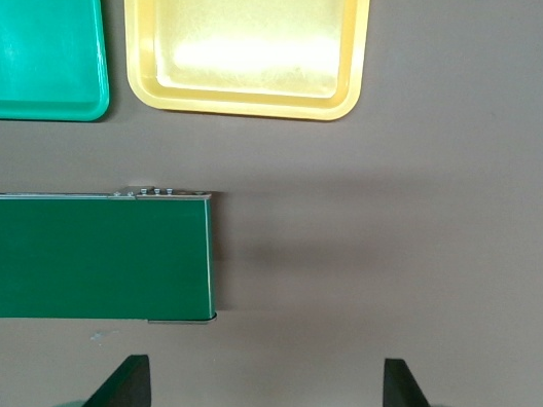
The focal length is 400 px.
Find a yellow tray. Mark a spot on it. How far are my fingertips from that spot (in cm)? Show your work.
Where the fingertips would meet: at (270, 367), depth ≈ 16.4 cm
Yellow tray: at (267, 45), depth ≈ 46.4 cm
Ahead = object depth - fingertip depth = 46.4 - 16.4 = 30.0 cm
Right of the fingertips ≈ -2.3 cm
Down from the fingertips ≈ -26.7 cm
Distance = √(ahead² + right² + down²) = √(30.0² + (-2.3)² + (-26.7)²) = 40.2 cm
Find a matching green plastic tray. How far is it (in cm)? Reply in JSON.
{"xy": [34, 38], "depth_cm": 45.9}
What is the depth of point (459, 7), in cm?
45.3
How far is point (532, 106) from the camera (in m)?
0.483
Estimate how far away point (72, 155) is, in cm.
49.7
